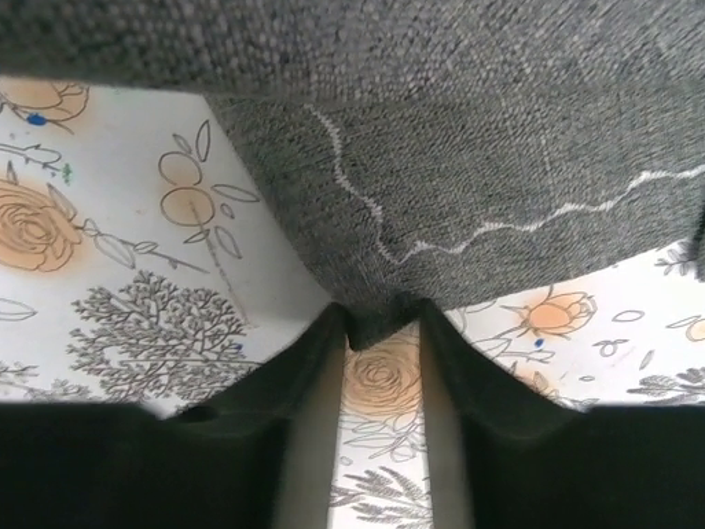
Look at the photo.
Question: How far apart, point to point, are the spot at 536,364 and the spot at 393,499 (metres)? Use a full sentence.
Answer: The direct distance between the spot at 536,364 and the spot at 393,499 works out to 0.086 metres.

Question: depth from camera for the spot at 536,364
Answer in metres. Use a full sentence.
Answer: Looking through the camera, the spot at 536,364 is about 0.166 metres away.

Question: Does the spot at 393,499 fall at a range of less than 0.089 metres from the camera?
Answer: No.

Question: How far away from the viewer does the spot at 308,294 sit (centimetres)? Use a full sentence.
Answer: The spot at 308,294 has a depth from the camera of 14.9 centimetres.

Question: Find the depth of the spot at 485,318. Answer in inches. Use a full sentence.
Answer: The distance from the camera to the spot at 485,318 is 6.1 inches.

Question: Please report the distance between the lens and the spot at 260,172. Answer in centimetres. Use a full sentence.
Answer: The spot at 260,172 appears at a camera distance of 12.6 centimetres.

